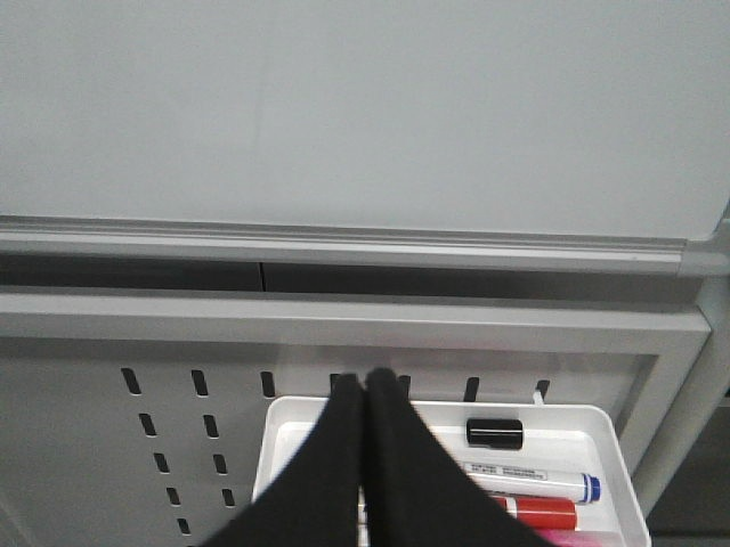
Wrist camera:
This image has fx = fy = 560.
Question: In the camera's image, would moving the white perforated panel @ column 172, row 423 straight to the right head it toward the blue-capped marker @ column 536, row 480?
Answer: yes

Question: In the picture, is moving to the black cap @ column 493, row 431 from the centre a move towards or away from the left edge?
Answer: away from

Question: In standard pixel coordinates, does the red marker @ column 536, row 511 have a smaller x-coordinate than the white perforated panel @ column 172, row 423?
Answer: no

